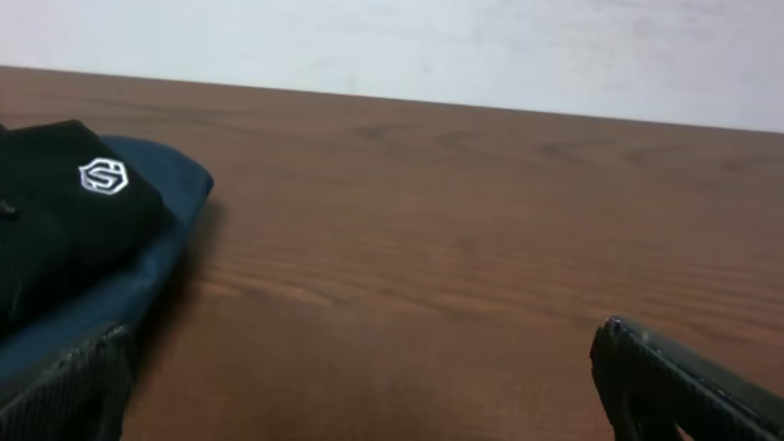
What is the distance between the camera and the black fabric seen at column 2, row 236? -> Roughly 184 millimeters
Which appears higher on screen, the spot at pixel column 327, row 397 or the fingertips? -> The fingertips
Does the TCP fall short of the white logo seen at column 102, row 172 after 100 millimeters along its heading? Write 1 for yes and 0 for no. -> 1
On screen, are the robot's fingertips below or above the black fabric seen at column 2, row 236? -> Below
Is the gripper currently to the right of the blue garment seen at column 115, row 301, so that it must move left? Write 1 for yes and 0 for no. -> 1
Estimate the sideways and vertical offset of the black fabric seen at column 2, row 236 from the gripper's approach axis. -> 138 millimeters left; 31 millimeters down
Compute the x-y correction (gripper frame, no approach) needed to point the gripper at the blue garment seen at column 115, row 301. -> 120 millimeters left; 86 millimeters down
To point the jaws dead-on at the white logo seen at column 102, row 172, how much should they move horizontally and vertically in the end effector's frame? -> 130 millimeters left; 33 millimeters down
